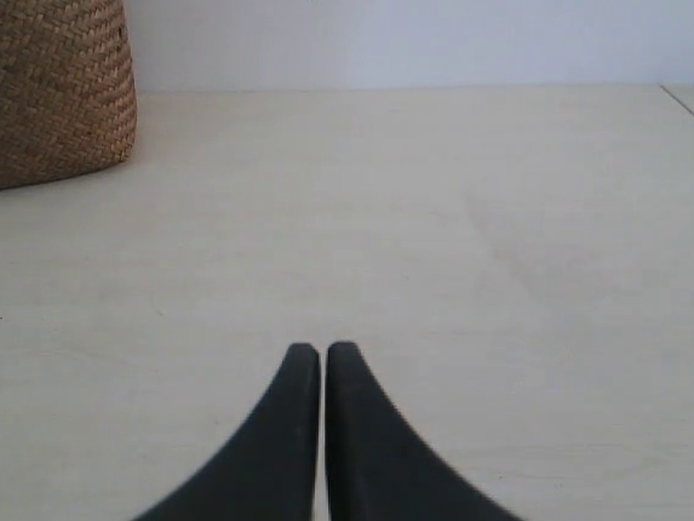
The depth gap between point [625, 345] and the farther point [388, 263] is six centimetres.
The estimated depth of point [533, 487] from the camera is twenty-nine centimetres.
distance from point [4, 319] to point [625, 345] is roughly thirty-eight centimetres
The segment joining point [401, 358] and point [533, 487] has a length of ten centimetres.
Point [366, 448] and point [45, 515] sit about twenty-six centimetres from each other.
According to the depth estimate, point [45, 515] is twenty-eight centimetres from the camera.
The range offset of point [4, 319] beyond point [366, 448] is twenty-nine centimetres.
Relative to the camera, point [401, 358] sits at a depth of thirty-five centimetres.
